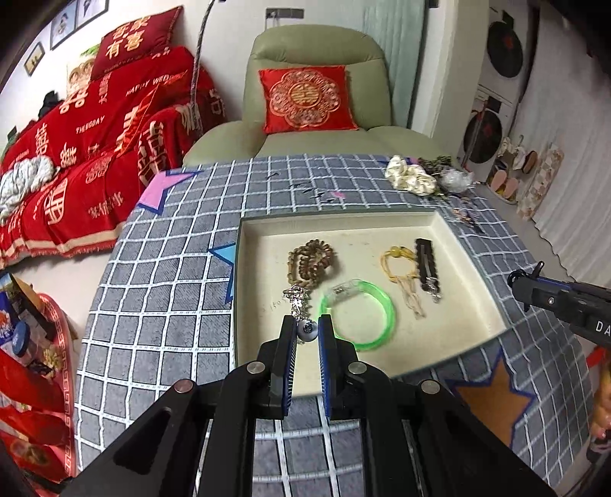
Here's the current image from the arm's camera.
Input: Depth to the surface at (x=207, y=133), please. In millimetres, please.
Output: Approximately 719 mm.
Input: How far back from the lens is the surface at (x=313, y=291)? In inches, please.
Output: 9.9 in, roughly.
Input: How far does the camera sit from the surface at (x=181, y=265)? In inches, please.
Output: Close to 10.8 in.
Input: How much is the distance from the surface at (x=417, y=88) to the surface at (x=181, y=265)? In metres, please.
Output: It comes to 1.452 m.
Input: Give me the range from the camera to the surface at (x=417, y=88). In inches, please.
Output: 38.4 in, roughly.
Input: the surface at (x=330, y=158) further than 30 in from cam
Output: No
